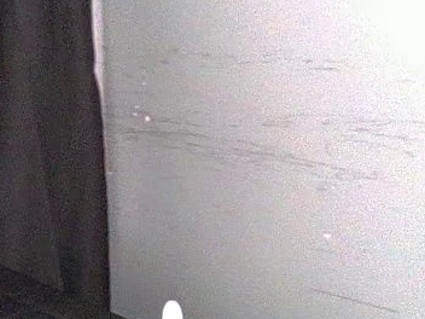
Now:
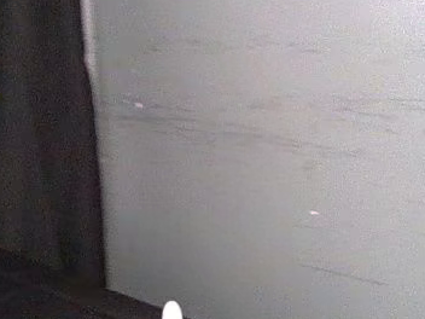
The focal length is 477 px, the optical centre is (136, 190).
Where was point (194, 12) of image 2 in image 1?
[207, 25]
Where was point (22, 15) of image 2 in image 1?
[29, 23]
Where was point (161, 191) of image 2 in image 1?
[167, 207]
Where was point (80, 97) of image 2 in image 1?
[86, 108]
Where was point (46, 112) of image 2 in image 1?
[51, 123]
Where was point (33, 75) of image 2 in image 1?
[39, 85]
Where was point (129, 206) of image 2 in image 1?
[134, 220]
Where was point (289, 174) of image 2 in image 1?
[301, 195]
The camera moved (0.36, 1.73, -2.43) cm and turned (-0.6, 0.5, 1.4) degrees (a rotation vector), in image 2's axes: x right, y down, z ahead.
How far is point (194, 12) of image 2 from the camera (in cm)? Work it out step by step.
Same point in image 1: (207, 25)
Lens distortion: small
With the camera's turn undone = (207, 25) rotated by (0.6, -0.5, -1.4) degrees = (199, 18)
Disparity in y = 18 - 12 = 6 px, too small to triangulate
Depth by eye ≈ 74.1 cm
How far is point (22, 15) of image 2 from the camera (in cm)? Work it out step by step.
Same point in image 1: (29, 23)
Lens distortion: small
With the camera's turn undone = (29, 23) rotated by (0.6, -0.5, -1.4) degrees = (20, 20)
Disparity in y = 20 - 15 = 5 px, too small to triangulate
Depth by eye ≈ 80.3 cm
